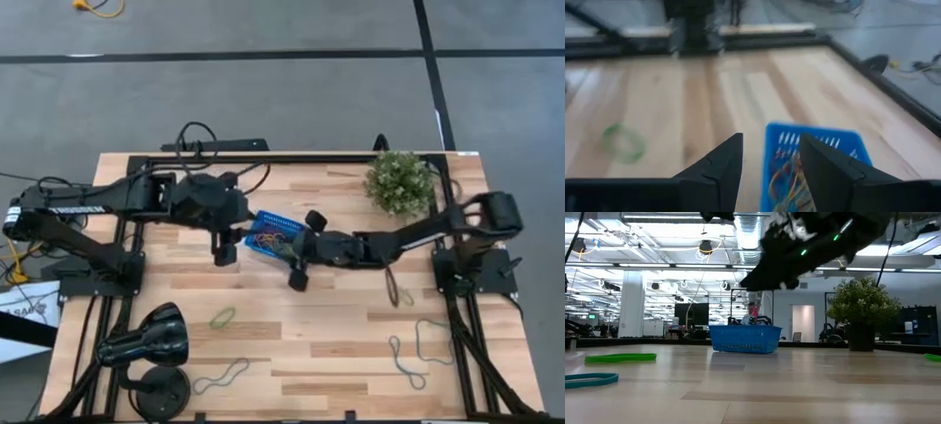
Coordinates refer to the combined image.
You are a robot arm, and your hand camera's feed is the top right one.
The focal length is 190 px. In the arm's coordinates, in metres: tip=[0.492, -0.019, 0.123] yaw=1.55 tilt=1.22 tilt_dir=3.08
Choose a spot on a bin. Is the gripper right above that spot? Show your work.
Bin: at (791, 176)
Where the gripper would land: (756, 203)
Offset right in the picture ≈ 0.046 m
Offset up in the picture ≈ 0.050 m
Picture right, in the arm's axes = (cos(yaw), sin(yaw)) = (cos(1.55), sin(1.55)) = (0.021, 1.000)
Picture up, in the arm's axes = (-sin(yaw), cos(yaw)) = (-1.000, 0.021)
Move = offset right × picture right + offset up × picture up = 0.046 × (0.021, 1.000) + 0.050 × (-1.000, 0.021) = (-0.049, 0.047) m
Target = tip + move = (0.492, -0.019) + (-0.049, 0.047) = (0.443, 0.028) m
Distance to move = √((-0.049)² + 0.047²) = 0.068 m
Lined up (within 0.02 m)? 0.068 ≥ 0.02, so no
